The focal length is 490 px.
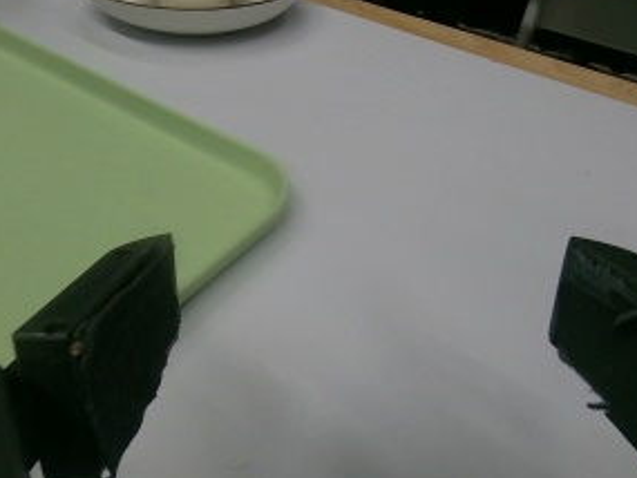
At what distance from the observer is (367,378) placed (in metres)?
0.17

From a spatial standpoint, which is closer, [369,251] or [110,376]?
[110,376]

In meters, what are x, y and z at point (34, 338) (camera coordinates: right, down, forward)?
(-0.036, 0.013, 0.061)

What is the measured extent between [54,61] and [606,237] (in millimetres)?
333

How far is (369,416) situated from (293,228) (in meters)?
0.10

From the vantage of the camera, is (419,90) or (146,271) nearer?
(146,271)

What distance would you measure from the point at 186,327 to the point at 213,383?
1.05 inches

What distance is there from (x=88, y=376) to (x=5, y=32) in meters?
0.35

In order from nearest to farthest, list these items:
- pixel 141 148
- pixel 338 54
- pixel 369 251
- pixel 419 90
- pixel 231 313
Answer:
pixel 231 313, pixel 369 251, pixel 141 148, pixel 419 90, pixel 338 54

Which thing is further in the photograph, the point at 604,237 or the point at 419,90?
the point at 419,90

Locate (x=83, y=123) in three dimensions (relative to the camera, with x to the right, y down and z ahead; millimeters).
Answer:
(-132, -65, 272)

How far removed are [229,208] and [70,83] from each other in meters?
0.16

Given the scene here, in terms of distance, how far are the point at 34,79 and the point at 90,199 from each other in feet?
0.43

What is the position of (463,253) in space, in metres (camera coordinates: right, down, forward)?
(0.066, 0.007, 0.222)

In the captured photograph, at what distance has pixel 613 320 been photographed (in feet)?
0.26

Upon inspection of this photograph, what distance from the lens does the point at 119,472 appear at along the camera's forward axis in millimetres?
145

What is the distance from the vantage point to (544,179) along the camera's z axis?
0.27 metres

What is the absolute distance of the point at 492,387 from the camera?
173mm

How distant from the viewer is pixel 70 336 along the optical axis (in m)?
0.06

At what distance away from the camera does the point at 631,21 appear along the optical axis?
4.684 ft

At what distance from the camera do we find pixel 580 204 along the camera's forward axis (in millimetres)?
253

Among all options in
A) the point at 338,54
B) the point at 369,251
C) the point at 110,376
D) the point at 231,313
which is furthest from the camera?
the point at 338,54

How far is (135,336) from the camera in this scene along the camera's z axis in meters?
0.08
